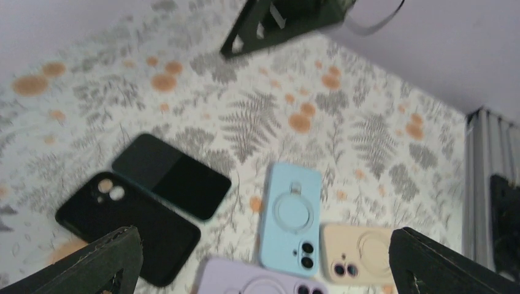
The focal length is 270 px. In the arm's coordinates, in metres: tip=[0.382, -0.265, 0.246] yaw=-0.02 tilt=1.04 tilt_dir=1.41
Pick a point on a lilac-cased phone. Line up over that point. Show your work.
Lilac-cased phone: at (232, 277)
Going straight down, the gripper lands: below the picture
Gap right in the picture: about 0.015 m
Gap up in the picture: about 0.018 m
Picture right, in the arm's axes = (cos(yaw), sin(yaw)) = (cos(-0.02), sin(-0.02)) = (1.000, -0.020)
Picture up, in the arm's axes = (-sin(yaw), cos(yaw)) = (0.020, 1.000)
Move = gap right * picture right + gap up * picture up = 0.015 * (1.000, -0.020) + 0.018 * (0.020, 1.000) = (0.015, 0.018) m
New position = tip + move = (0.382, -0.265) + (0.015, 0.018) = (0.397, -0.247) m
Distance to move = sqrt(0.015^2 + 0.018^2) = 0.023 m
Lined up to begin with (within 0.02 m)? 0.023 >= 0.02, so no
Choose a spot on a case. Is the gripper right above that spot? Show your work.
Case: at (289, 234)
Going straight down, the gripper lands: below the picture
Gap right in the picture: about 0.087 m
Gap up in the picture: about 0.072 m
Picture right, in the arm's axes = (cos(yaw), sin(yaw)) = (cos(-0.02), sin(-0.02)) = (1.000, -0.020)
Picture up, in the arm's axes = (-sin(yaw), cos(yaw)) = (0.020, 1.000)
Move = gap right * picture right + gap up * picture up = 0.087 * (1.000, -0.020) + 0.072 * (0.020, 1.000) = (0.088, 0.070) m
New position = tip + move = (0.382, -0.265) + (0.088, 0.070) = (0.470, -0.195) m
Distance to move = sqrt(0.088^2 + 0.070^2) = 0.112 m
Lined up (within 0.02 m)? 0.112 >= 0.02, so no
